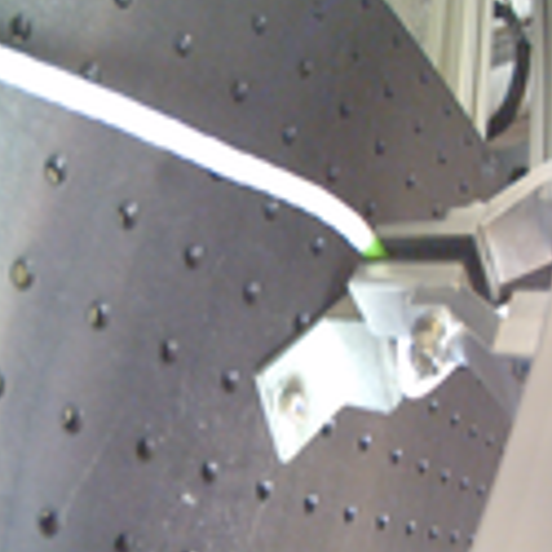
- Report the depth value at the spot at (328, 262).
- around 19.4 centimeters
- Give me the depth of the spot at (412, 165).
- around 23.3 centimeters
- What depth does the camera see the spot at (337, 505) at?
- around 19.5 centimeters
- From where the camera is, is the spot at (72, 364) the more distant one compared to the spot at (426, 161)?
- no
